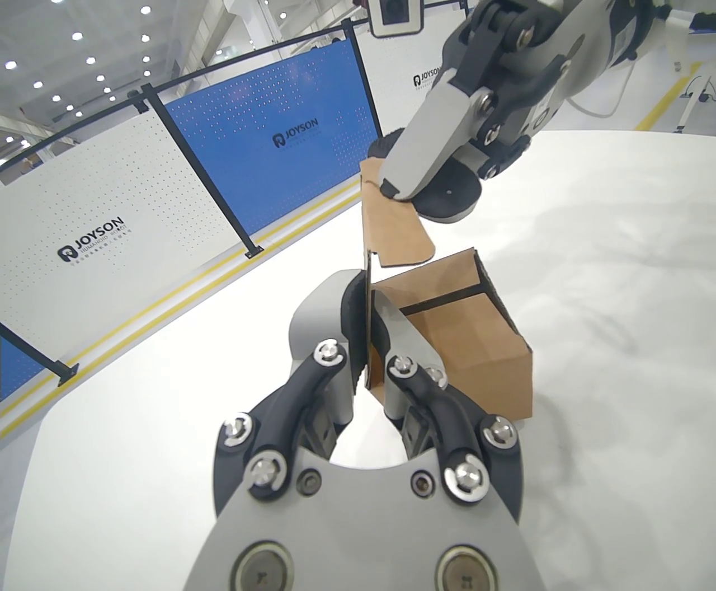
The camera sees the surface at x=522, y=251 at a depth of 292 millimetres.
The camera sees the surface at x=436, y=148 at a depth of 108 millimetres.
The camera sees the surface at x=275, y=530 at a depth of 51 millimetres.
The camera sees the surface at x=124, y=221 at a depth of 1604 millimetres.
The camera sees the surface at x=616, y=247 at a depth of 250 millimetres.
The camera sees the surface at x=317, y=145 at a depth of 2154 millimetres.
The estimated distance from the surface at x=317, y=145 to the surface at x=275, y=530 is 2488 millimetres.
The camera depth at the surface at x=196, y=123 is 1639 millimetres.
